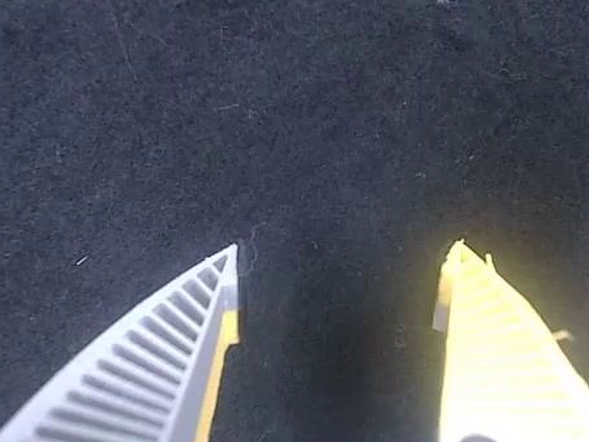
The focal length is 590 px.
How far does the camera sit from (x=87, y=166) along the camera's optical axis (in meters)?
0.150

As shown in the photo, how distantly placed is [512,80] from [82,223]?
12.3 cm

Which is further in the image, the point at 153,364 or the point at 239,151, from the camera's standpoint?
the point at 239,151

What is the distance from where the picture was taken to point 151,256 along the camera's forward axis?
156 mm

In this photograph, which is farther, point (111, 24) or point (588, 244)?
point (588, 244)

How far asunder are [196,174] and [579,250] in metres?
0.114

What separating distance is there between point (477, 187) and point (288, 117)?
5.8 cm

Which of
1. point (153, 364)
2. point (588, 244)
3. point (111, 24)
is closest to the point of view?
point (153, 364)

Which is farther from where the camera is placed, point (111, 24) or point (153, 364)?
point (111, 24)

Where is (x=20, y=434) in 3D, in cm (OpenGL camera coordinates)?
(-3.6, -2.8, -8.2)

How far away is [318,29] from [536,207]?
0.267ft

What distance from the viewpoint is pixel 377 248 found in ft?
0.544

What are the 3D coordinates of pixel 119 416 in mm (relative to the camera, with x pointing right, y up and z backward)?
(-25, -27, -86)

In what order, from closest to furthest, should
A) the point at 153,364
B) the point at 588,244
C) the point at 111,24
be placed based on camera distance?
the point at 153,364
the point at 111,24
the point at 588,244

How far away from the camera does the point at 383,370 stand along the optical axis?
0.563 feet

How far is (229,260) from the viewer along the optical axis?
12.6 cm

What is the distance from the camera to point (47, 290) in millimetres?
153

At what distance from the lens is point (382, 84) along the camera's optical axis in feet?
0.522

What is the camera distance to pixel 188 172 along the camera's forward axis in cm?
15.4

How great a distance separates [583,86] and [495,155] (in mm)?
33

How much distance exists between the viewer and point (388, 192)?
0.538 ft

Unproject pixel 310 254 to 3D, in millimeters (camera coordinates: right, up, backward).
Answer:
(4, -9, -163)

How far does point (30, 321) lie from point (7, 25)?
7.3 cm
